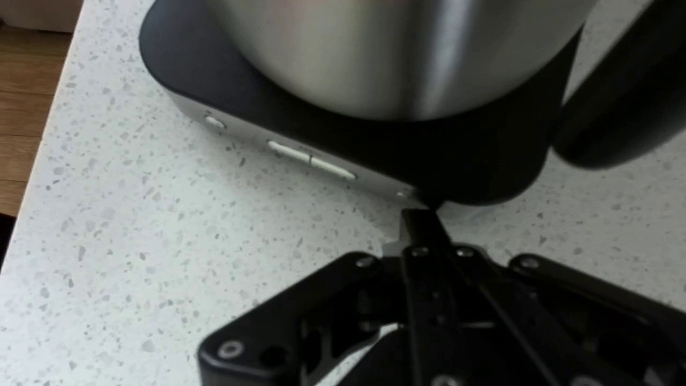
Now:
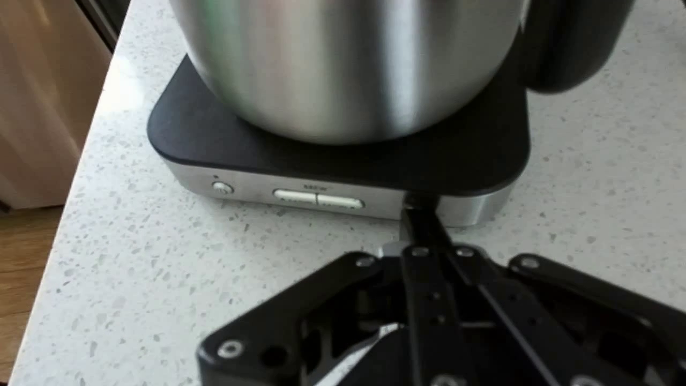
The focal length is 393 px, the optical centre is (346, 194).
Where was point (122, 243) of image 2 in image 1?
[114, 150]
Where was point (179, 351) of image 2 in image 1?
[163, 274]
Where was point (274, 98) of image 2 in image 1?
[289, 57]
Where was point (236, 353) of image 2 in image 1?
on the gripper
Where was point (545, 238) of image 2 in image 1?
[534, 240]
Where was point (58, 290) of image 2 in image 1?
[47, 187]
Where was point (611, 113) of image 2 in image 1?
hidden
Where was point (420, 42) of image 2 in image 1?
[468, 39]
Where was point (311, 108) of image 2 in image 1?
[329, 77]
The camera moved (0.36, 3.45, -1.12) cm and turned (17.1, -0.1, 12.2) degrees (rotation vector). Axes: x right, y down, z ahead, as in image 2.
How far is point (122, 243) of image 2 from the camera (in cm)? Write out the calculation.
In image 1: (114, 150)
Lens distortion: small
Without the rotation = (114, 150) rotated by (-17.1, 0.1, -12.2) degrees = (116, 320)
Shift in y = 320 - 243 = 77 px
Pixels from centre = 320 - 194 = 126 px
Depth = (focal length * move down - pixels from centre * move ahead) / shift = (393 * 3.45 - 126 * (-1.12)) / 77 = (1355.85 - (-141.12)) / 77 = 1496.97 / 77 = 19.4 cm
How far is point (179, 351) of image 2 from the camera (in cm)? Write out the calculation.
In image 1: (163, 274)
Lens distortion: small
Without the rotation = (163, 274) rotated by (-17.1, 0.1, -12.2) degrees = (177, 452)
Shift in y = 452 - 351 = 101 px
Pixels from centre = 452 - 194 = 258 px
Depth = (focal length * move down - pixels from centre * move ahead) / shift = (393 * 3.45 - 258 * (-1.12)) / 101 = (1355.85 - (-288.96)) / 101 = 1644.81 / 101 = 16.3 cm
